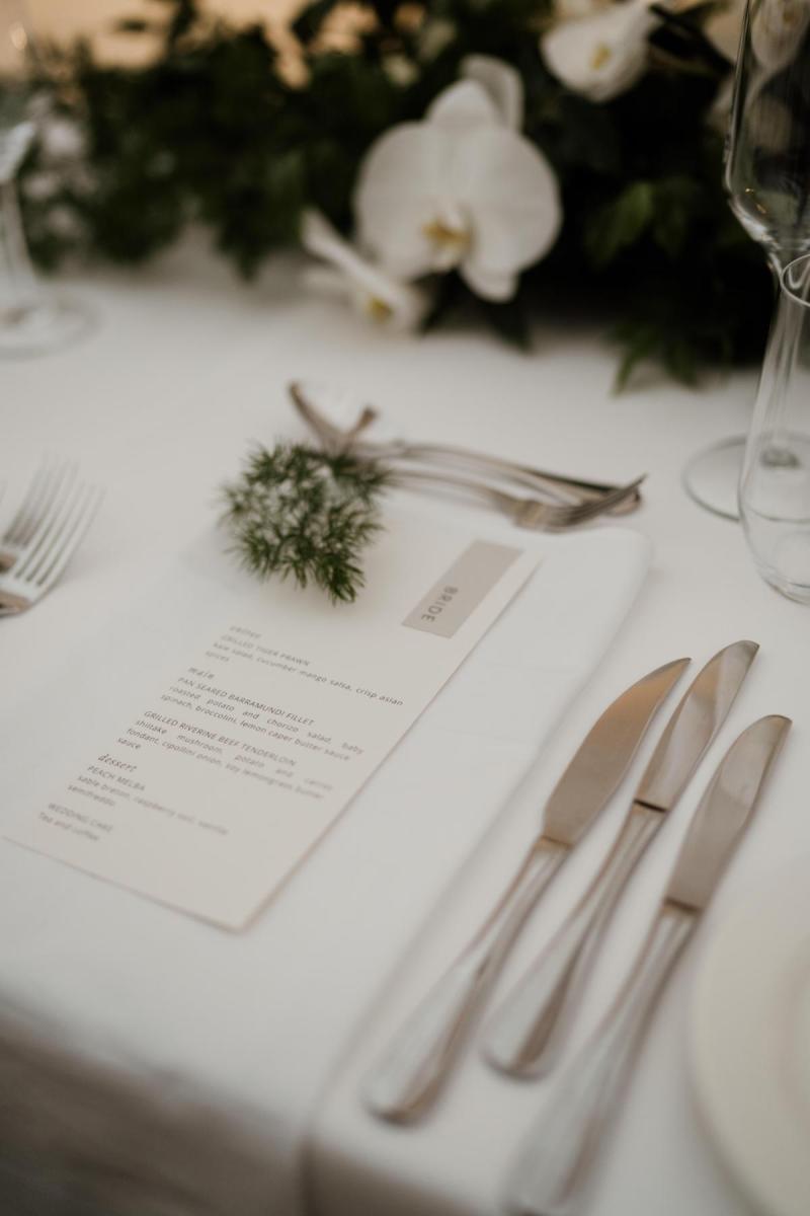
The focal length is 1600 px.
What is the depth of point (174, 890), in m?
0.500
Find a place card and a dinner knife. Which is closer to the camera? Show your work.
Place card: at (257, 713), depth: about 55.8 cm
Dinner knife: at (498, 932), depth: about 48.3 cm
Compare the depths: 48.3 < 55.8
Answer: dinner knife
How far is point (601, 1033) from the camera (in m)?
0.458
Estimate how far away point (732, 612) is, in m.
0.601
